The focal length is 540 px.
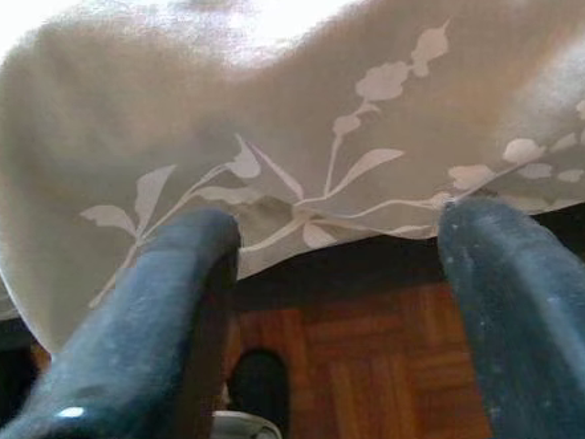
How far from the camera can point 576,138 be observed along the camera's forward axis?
0.157 meters

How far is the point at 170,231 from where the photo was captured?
8.6 centimetres

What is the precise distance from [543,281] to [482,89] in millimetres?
102

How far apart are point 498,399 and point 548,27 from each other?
0.351 feet

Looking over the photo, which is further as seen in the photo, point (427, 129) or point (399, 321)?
point (399, 321)

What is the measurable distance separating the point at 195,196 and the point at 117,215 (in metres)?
0.031

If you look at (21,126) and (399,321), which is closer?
(21,126)

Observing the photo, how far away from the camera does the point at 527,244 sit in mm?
75

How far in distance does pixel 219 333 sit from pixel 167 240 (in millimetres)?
16

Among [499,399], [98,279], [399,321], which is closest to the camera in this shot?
[499,399]

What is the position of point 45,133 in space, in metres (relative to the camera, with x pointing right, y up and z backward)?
(-0.080, 0.028, -0.177)

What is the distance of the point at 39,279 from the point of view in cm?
21.1

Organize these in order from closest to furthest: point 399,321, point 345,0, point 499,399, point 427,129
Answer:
1. point 499,399
2. point 345,0
3. point 427,129
4. point 399,321

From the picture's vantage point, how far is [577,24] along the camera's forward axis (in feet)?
0.444

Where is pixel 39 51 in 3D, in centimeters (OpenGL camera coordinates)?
(-7.2, 4.8, -15.5)

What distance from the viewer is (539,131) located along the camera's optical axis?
15.5cm

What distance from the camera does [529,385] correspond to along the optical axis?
0.211 feet

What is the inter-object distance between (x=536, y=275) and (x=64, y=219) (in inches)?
7.07

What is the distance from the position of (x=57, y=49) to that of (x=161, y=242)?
10.0cm

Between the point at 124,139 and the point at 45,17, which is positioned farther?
the point at 124,139

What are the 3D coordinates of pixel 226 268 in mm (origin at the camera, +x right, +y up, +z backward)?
(-11, -8, -86)

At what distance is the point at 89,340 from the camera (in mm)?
62

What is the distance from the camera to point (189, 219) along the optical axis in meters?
0.092
